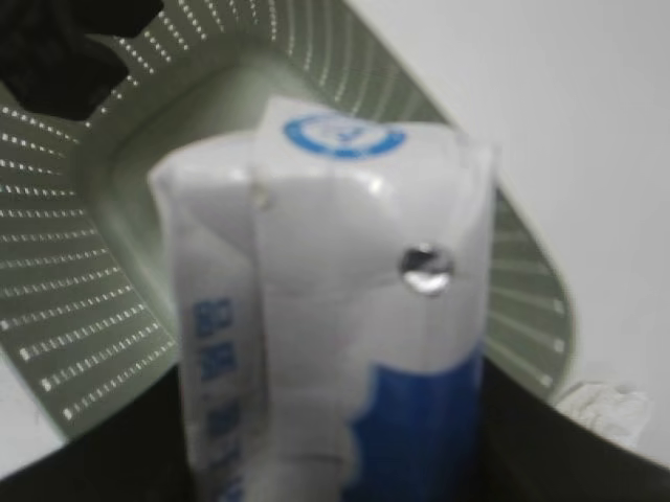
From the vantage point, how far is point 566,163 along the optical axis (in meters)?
0.346

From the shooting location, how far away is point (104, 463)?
62 millimetres

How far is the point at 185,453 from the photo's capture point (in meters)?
0.065

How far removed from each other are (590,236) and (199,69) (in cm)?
26.6

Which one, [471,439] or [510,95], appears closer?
[471,439]

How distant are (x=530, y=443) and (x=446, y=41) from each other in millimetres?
332

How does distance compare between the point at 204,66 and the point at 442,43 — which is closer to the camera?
the point at 204,66

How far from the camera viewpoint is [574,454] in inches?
2.46

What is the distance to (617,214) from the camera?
13.50 inches

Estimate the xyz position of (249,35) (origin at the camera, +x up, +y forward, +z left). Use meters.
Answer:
(0.099, 0.260, 0.044)

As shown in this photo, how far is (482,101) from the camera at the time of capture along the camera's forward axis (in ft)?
1.152

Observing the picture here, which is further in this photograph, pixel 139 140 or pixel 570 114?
pixel 570 114

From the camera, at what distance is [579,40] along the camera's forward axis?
0.352 meters

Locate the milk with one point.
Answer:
(335, 303)

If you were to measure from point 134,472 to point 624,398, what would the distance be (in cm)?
35.4

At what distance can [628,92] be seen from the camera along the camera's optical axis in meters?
0.348

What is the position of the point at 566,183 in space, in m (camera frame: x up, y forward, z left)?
(0.032, 0.345, -0.153)

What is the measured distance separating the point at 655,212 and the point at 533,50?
0.444ft
